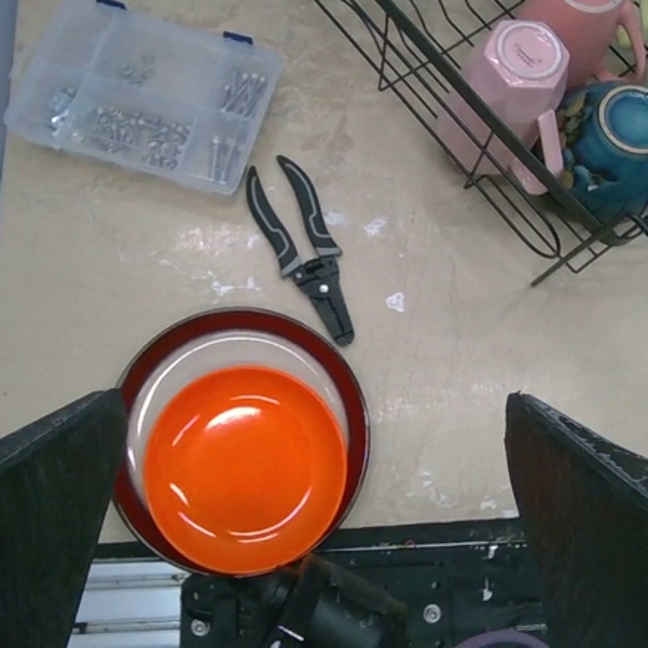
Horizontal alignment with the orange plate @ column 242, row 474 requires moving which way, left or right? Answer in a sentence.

The side of the gripper that the orange plate @ column 242, row 474 is on is the left.

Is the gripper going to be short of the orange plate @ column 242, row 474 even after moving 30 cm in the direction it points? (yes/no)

no

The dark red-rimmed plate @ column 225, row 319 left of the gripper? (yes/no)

yes

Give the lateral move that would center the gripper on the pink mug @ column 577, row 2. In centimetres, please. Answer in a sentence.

To line the gripper up with the pink mug @ column 577, row 2, it needs to move 18.3 cm to the right.

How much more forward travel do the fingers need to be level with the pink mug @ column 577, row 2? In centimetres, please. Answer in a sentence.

Along the gripper's pointing direction, the pink mug @ column 577, row 2 lies ahead of the fingertips by 40.3 cm.

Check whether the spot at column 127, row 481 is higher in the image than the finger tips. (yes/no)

No.

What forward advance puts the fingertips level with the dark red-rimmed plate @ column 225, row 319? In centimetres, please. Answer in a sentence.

Moving straight along its axis, the tool tip reaches the level of the dark red-rimmed plate @ column 225, row 319 after 24.8 cm.

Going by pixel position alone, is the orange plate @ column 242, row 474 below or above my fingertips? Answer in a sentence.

In the camera image, the orange plate @ column 242, row 474 is below the fingertips.

